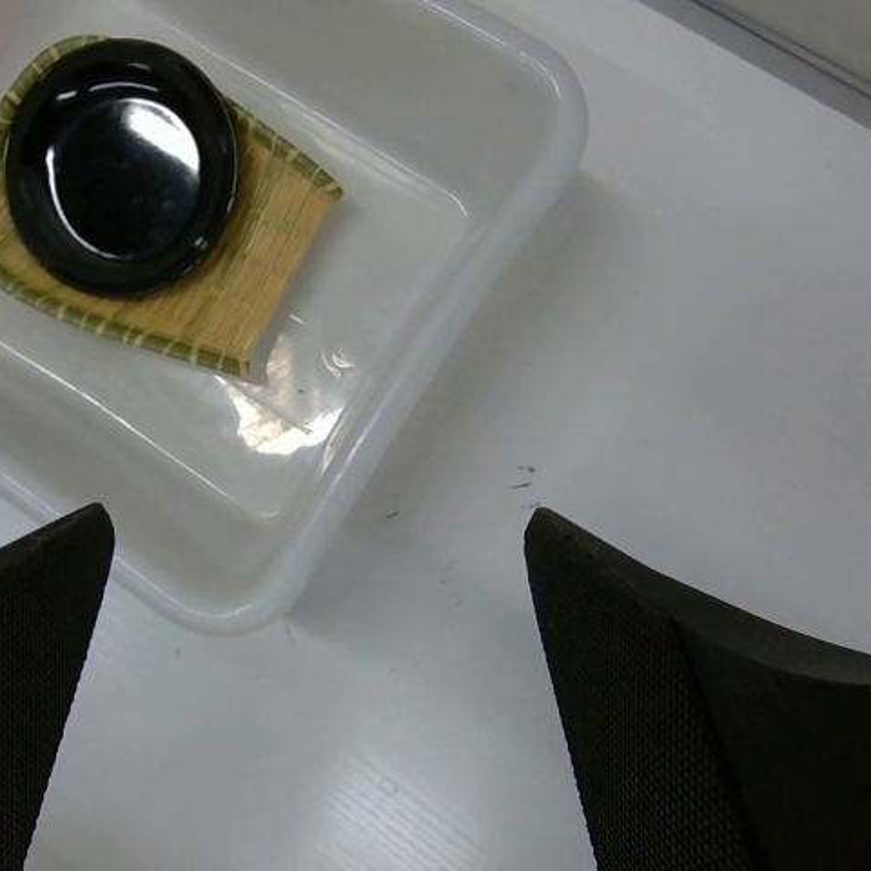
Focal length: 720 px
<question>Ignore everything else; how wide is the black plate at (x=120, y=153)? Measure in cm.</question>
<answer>14.1 cm</answer>
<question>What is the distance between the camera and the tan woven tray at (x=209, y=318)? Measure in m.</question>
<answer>0.422 m</answer>
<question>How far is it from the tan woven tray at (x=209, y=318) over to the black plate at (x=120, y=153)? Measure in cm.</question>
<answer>11.2 cm</answer>
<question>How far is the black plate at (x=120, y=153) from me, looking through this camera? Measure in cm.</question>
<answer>42.1 cm</answer>
